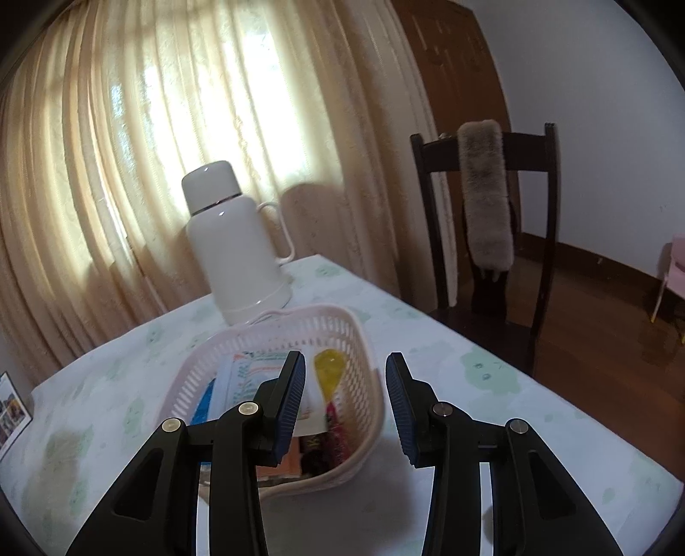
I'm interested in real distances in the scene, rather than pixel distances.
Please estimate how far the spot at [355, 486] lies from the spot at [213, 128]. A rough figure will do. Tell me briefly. Approximately 984 mm.
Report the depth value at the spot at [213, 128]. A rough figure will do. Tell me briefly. Looks like 695 mm.
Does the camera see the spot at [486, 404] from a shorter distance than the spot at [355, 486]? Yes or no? No.
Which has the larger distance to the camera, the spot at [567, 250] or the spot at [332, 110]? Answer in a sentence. The spot at [567, 250] sits farther back.
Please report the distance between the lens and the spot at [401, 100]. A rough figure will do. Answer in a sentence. That's 854 mm.
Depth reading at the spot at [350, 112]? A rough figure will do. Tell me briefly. Approximately 851 mm.
